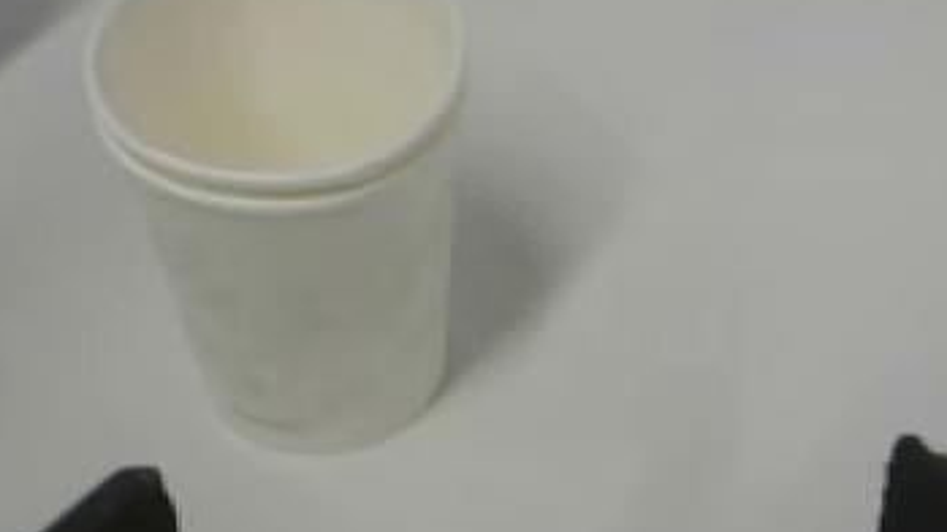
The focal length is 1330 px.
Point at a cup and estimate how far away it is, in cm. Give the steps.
Position in the image: (286, 188)
Opposite edges: (132, 180), (452, 200)
Apparent span = √((452 − 132)² + (200 − 180)²) = 321 px
Real span ≈ 5.5 cm
Depth = focal length × real span ÷ apparent span = 1330 × 5.5 ÷ 321 = 22.8 cm
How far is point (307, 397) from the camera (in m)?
0.261
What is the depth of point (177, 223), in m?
0.225
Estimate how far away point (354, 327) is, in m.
0.245
